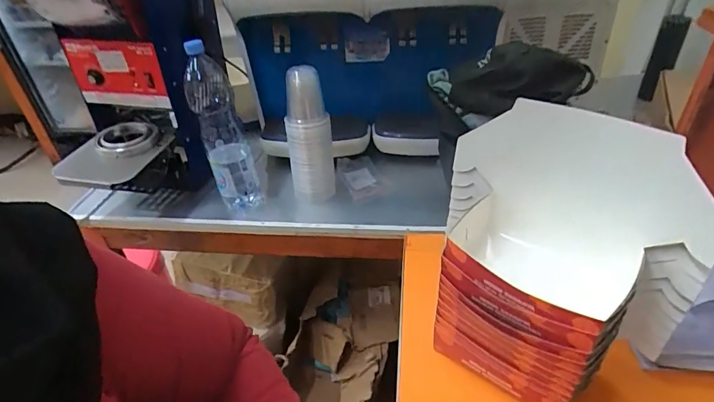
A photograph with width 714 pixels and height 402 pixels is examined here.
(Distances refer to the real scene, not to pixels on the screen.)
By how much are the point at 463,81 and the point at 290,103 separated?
338 millimetres

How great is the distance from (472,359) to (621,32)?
969mm

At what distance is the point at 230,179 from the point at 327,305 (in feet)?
1.954

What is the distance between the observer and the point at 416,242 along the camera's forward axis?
78.9cm

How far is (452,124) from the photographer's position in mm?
837

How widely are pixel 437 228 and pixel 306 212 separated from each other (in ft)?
0.971

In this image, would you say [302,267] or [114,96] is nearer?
[114,96]

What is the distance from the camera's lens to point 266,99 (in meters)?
0.981

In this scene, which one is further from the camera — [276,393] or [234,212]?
[234,212]

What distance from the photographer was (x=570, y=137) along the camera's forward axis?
487mm

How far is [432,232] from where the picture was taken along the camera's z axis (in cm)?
80.5

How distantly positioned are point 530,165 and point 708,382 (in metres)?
0.369

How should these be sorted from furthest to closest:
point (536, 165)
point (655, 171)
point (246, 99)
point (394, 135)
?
point (246, 99) > point (394, 135) > point (536, 165) > point (655, 171)

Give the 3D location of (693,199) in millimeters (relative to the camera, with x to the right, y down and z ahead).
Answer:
(323, -2, 410)

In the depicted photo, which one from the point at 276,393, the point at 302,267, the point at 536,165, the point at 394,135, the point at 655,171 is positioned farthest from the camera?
the point at 302,267

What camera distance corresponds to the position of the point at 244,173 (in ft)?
2.958

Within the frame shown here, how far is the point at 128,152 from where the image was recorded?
0.850m

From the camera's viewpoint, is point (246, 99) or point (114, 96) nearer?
point (114, 96)

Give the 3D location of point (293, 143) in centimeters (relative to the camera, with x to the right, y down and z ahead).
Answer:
(-12.8, -11.7, 86.6)

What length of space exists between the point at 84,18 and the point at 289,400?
740 mm

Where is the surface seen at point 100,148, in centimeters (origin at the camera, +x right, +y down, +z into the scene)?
(-51.6, -10.6, 85.9)

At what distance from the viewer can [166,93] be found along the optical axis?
86.1cm

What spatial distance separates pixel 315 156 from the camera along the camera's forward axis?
87.3cm
